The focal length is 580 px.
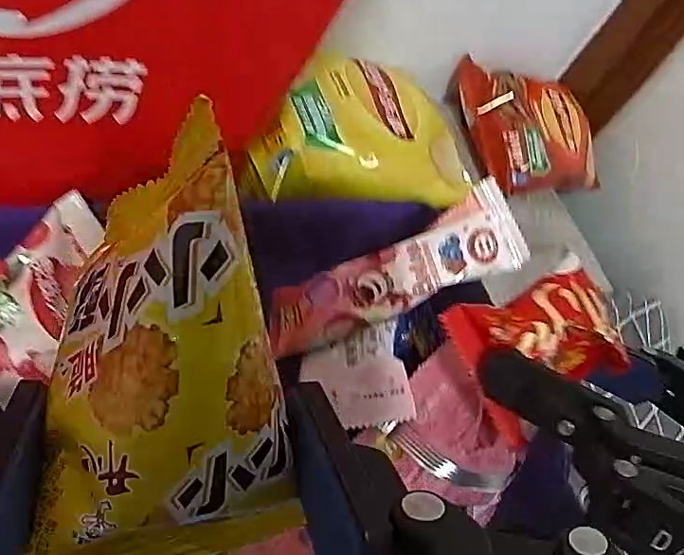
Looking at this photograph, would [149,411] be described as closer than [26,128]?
Yes

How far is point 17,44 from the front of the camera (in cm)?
14.7

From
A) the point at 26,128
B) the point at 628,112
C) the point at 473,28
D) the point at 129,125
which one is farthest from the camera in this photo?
the point at 628,112

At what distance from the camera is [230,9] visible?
6.93 inches

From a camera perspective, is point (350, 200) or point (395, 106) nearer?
point (350, 200)

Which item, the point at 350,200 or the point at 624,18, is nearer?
the point at 350,200

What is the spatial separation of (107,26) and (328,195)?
0.17 meters

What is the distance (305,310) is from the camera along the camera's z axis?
0.25 m

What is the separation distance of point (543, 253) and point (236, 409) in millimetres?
416

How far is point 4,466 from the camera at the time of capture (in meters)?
0.08

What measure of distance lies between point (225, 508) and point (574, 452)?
0.385 ft

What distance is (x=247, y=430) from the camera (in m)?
0.10

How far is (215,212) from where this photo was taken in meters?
0.10

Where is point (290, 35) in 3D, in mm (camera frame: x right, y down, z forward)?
(-15, -87, 198)

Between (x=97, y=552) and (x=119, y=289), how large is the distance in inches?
1.98

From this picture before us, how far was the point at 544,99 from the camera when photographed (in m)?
0.51

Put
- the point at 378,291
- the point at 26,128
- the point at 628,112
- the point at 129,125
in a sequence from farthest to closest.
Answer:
1. the point at 628,112
2. the point at 378,291
3. the point at 129,125
4. the point at 26,128

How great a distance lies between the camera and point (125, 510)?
0.294 ft

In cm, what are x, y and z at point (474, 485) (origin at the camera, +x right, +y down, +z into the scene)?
(6.1, 8.8, 23.8)

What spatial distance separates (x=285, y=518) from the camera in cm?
11.3

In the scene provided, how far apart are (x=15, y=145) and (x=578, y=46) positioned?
0.58m

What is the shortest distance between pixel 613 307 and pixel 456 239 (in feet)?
0.96

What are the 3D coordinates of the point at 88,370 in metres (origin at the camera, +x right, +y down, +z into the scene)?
(-0.045, 0.017, 0.097)
